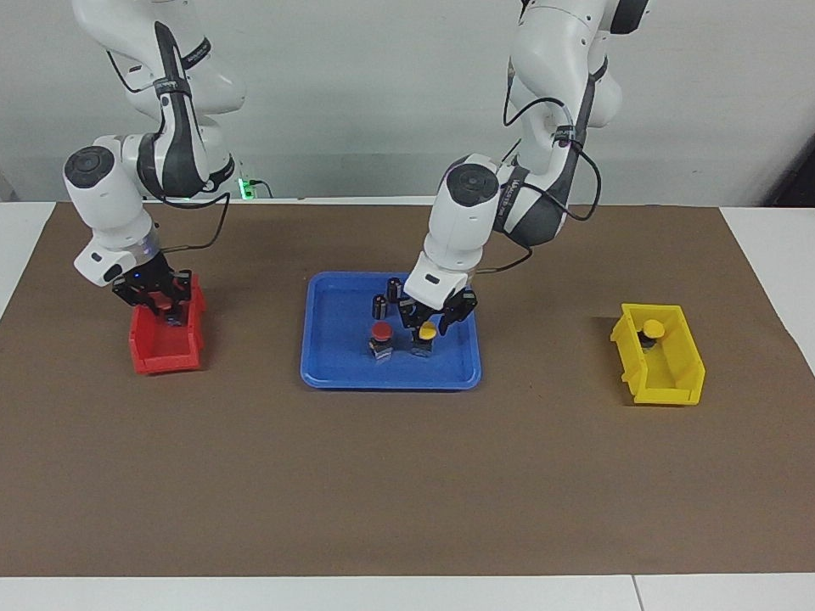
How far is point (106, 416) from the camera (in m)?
0.924
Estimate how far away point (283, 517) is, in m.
0.836
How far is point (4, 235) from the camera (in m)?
1.166
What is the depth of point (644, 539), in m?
0.820
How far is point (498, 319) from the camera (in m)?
1.061
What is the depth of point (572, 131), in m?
0.735
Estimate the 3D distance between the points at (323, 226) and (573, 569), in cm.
83.0
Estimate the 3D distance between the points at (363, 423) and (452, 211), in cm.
43.0
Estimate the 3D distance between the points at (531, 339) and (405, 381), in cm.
27.8
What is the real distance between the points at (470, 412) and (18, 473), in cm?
77.3
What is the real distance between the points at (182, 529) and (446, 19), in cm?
146.1
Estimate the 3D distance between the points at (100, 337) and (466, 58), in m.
1.313
